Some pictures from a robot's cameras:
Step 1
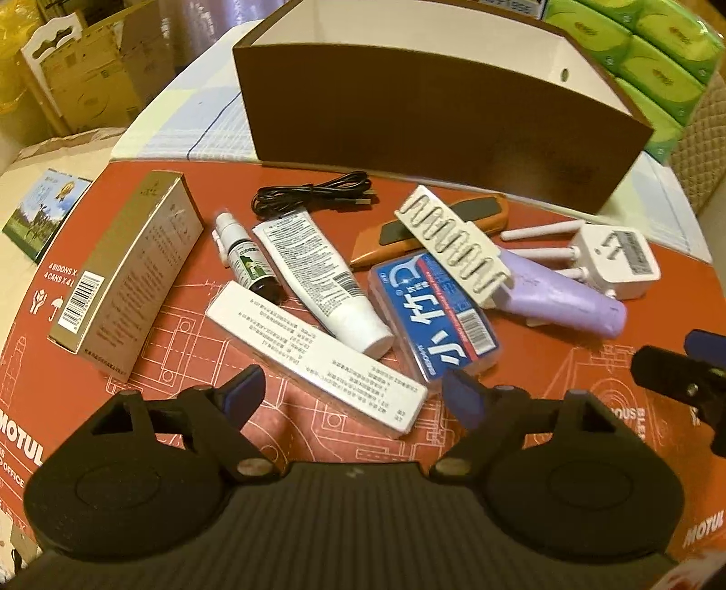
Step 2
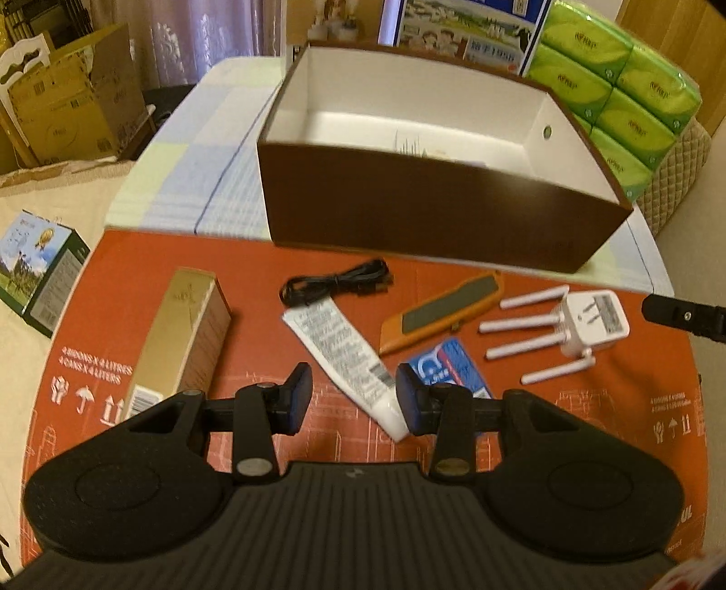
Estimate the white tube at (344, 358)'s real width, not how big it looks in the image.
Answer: approximately 0.041 metres
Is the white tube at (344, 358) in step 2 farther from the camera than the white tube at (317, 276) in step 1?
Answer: yes
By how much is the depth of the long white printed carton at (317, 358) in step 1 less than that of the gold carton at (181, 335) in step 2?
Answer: 0.035 metres
